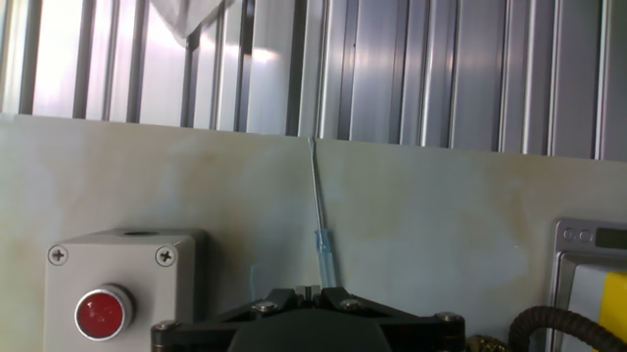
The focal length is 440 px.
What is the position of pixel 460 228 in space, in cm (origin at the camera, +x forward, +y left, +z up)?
(34.0, -11.1, -4.3)

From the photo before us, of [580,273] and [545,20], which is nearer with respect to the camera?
[580,273]

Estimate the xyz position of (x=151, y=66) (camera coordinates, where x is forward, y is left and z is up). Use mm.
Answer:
(336, 125, 80)

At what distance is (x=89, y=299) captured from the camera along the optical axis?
9.25 inches

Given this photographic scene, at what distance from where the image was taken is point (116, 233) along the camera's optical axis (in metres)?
0.299

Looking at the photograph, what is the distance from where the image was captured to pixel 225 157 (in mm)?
335

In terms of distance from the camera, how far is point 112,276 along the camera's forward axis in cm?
24.8

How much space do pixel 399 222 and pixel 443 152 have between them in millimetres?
64

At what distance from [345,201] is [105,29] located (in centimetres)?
22.3

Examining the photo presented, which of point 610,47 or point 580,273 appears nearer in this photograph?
point 580,273

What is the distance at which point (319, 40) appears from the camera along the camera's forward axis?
34.2 centimetres

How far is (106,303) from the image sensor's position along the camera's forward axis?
235 mm

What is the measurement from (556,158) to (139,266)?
12.10 inches

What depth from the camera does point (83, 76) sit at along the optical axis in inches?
13.12

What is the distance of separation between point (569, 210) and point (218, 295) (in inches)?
10.85

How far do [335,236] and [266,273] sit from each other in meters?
0.059

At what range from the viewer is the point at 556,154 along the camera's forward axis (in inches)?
13.67

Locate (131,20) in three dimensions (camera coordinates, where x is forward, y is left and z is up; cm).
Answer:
(33.6, 14.0, 11.5)

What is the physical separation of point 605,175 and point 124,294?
35.1cm

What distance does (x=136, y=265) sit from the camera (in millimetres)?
249
